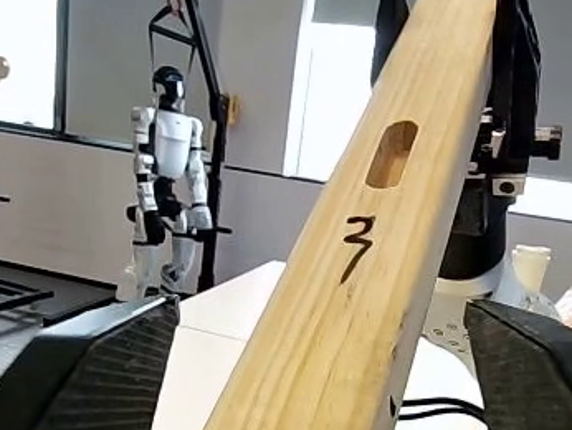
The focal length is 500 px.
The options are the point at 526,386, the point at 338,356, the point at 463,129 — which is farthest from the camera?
the point at 463,129

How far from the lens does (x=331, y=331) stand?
103 millimetres

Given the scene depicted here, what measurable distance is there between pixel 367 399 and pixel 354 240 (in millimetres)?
44

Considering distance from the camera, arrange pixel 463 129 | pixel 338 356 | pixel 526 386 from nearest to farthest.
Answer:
1. pixel 526 386
2. pixel 338 356
3. pixel 463 129

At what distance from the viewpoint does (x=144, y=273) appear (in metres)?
2.188

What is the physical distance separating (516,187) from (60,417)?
0.712ft

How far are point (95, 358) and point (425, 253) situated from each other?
0.258 ft

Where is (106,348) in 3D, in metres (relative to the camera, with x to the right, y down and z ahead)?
(-0.025, 0.019, 0.072)

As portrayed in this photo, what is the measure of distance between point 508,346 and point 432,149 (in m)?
0.081

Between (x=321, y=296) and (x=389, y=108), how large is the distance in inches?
3.22

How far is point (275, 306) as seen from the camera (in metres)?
0.115

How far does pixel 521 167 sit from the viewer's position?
221mm

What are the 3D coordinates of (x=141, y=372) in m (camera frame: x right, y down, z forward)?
(-0.023, 0.025, 0.080)

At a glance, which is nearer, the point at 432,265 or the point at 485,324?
the point at 485,324

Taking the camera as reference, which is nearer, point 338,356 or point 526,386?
point 526,386

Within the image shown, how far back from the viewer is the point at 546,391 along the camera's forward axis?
2.54 inches

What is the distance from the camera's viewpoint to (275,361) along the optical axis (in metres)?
0.101

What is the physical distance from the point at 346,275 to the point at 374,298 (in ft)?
0.033

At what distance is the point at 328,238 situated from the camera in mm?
127

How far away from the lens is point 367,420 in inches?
3.39

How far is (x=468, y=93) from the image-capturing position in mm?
165

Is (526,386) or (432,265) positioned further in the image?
(432,265)

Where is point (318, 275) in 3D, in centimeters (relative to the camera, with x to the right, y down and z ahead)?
(0.8, 1.4, 11.8)
